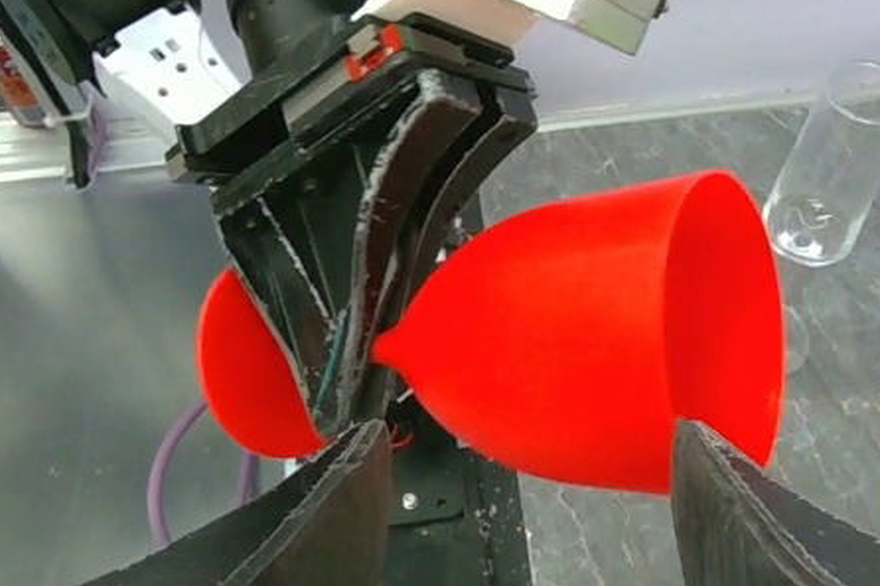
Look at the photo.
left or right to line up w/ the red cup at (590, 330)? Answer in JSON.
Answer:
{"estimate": "right"}
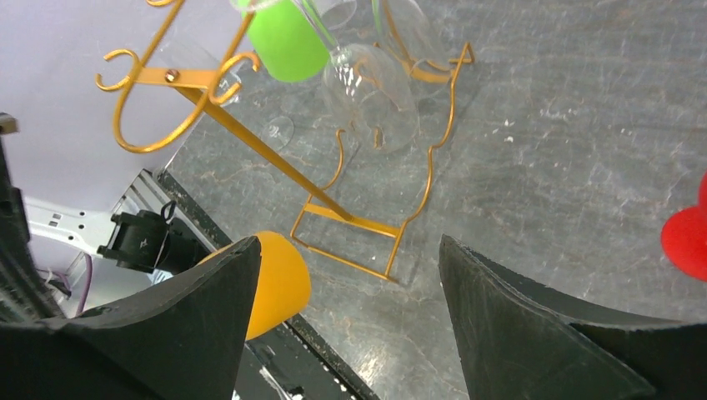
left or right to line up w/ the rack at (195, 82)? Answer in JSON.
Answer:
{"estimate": "left"}
